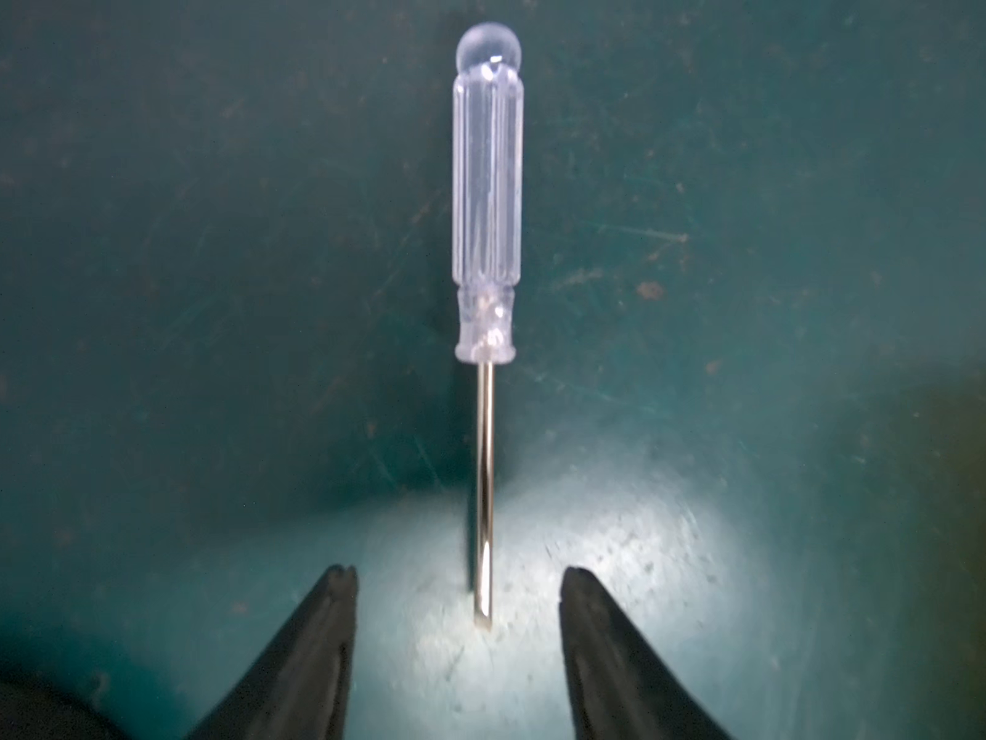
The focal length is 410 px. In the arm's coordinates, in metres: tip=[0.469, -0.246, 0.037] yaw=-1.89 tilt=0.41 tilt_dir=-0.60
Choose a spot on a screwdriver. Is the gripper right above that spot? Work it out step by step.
Screwdriver: pixel (488, 86)
Where the gripper would land: (449, 538)
Gap right in the image: about 0.009 m
Gap up in the image: about 0.112 m
Image right, in the arm's axes = (cos(yaw), sin(yaw)) = (cos(-1.89), sin(-1.89)) = (-0.314, -0.949)
Image up, in the arm's axes = (-sin(yaw), cos(yaw)) = (0.949, -0.314)
Move = gap right * image right + gap up * image up = 0.009 * (-0.314, -0.949) + 0.112 * (0.949, -0.314) = (0.103, -0.044) m
New position = tip + move = (0.469, -0.246) + (0.103, -0.044) = (0.572, -0.290) m
Length of the move = sqrt(0.103^2 + (-0.044)^2) = 0.112 m
Lined up (within 0.02 m)? 0.112 >= 0.02, so no
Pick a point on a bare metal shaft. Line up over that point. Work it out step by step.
Bare metal shaft: pixel (484, 533)
Where the gripper would land: (449, 538)
Gap right in the image: about 0.009 m
Gap up in the image: about 0.003 m
Image right, in the arm's axes = (cos(yaw), sin(yaw)) = (cos(-1.89), sin(-1.89)) = (-0.314, -0.949)
Image up, in the arm's axes = (-sin(yaw), cos(yaw)) = (0.949, -0.314)
Move = gap right * image right + gap up * image up = 0.009 * (-0.314, -0.949) + 0.003 * (0.949, -0.314) = (0.000, -0.009) m
New position = tip + move = (0.469, -0.246) + (0.000, -0.009) = (0.469, -0.255) m
Length of the move = sqrt(0.000^2 + (-0.009)^2) = 0.009 m
Lined up to begin with (within 0.02 m)? 0.009 < 0.02, so yes
